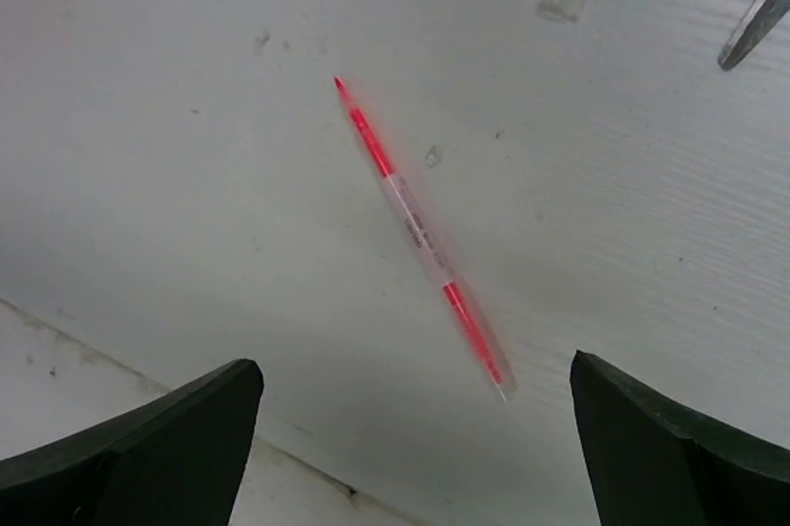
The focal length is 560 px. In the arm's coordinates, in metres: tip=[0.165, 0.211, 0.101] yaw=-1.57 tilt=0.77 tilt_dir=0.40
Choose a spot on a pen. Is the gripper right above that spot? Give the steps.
Pen: at (401, 200)
Spot straight below the gripper: (491, 309)
Error right in the picture ≈ -0.038 m
Error up in the picture ≈ 0.044 m
Picture right, in the arm's axes = (cos(yaw), sin(yaw)) = (cos(-1.57), sin(-1.57)) = (0.001, -1.000)
Picture up, in the arm's axes = (-sin(yaw), cos(yaw)) = (1.000, 0.001)
Move = error right * picture right + error up * picture up = -0.038 * (0.001, -1.000) + 0.044 * (1.000, 0.001) = (0.044, 0.038) m
Goal = tip + move = (0.165, 0.211) + (0.044, 0.038) = (0.209, 0.249) m
Distance to move = sqrt(0.044^2 + 0.038^2) = 0.058 m
Lined up (within 0.02 m)? 0.058 >= 0.02, so no
